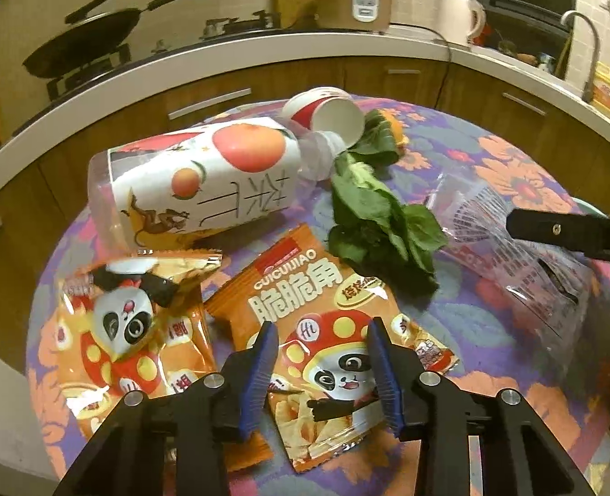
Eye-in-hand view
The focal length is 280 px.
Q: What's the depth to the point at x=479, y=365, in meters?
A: Somewhere near 0.116 meters.
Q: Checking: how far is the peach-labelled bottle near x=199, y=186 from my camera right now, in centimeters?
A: Roughly 13.5 centimeters.
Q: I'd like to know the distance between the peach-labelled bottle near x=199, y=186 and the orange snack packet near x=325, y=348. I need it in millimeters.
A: It's about 101 millimeters.
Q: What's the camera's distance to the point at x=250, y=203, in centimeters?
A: Close to 16.5 centimeters.
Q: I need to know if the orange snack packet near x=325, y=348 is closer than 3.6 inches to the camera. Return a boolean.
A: false
